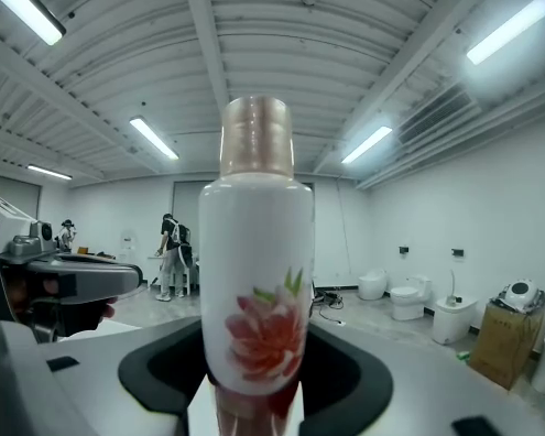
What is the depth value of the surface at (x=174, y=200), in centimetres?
371.4 cm
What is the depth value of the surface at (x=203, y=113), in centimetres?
210.0 cm
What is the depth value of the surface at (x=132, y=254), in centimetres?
325.1 cm
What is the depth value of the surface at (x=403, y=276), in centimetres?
275.6 cm
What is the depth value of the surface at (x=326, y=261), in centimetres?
383.3 cm
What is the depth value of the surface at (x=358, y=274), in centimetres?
378.1 cm
